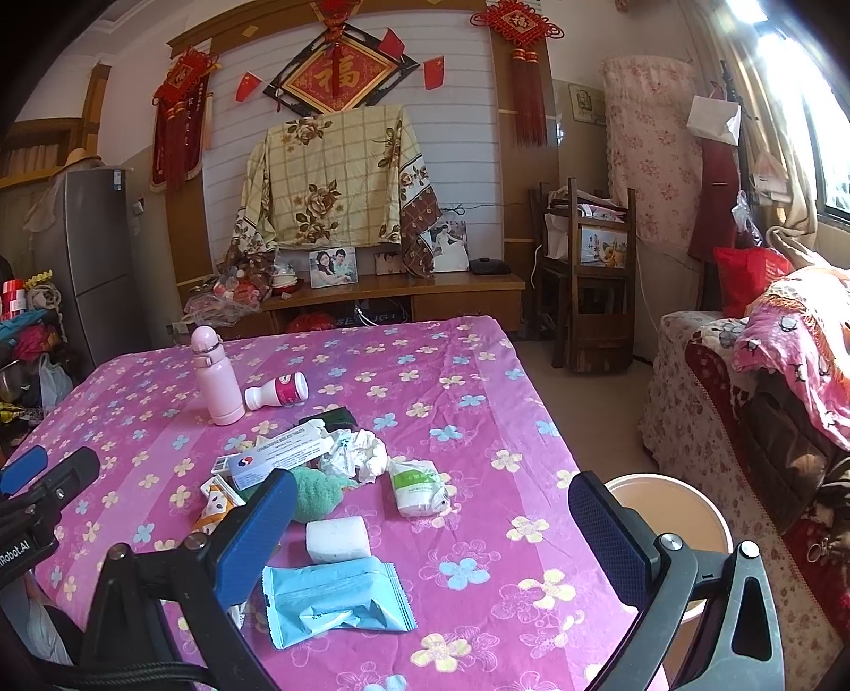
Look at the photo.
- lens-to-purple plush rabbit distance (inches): Not in the image
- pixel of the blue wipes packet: [337, 598]
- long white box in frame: Yep
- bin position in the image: [675, 519]
